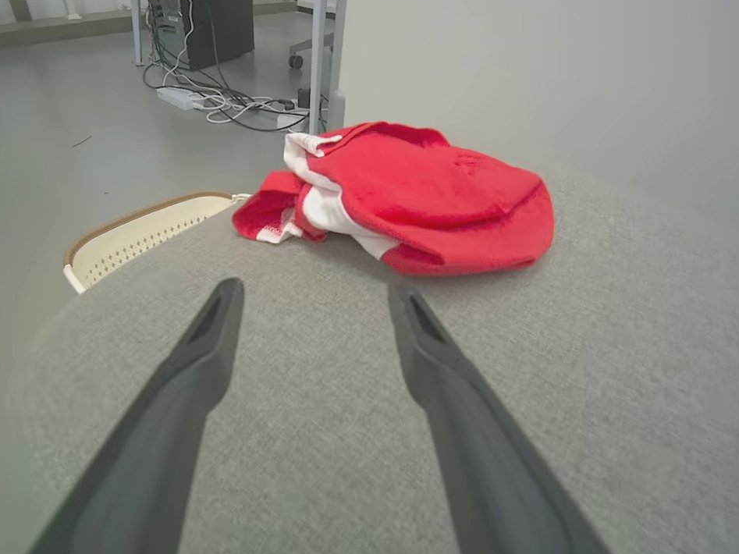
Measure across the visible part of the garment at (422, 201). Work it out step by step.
Real size ~ 18.2 cm
Endpoints: (285, 171), (552, 231)
Apparent size = sqrt((552 - 285)**2 + (231 - 171)**2) = 274 px
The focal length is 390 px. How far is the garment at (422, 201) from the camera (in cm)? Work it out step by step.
Depth = focal length * real size / apparent size = 390 * 18.2 / 274 = 25.9 cm
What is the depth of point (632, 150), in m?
0.586
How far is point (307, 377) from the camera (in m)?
0.190
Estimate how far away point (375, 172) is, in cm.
25.5
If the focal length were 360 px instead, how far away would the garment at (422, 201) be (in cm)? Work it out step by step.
Depth = focal length * real size / apparent size = 360 * 18.2 / 274 = 23.9 cm
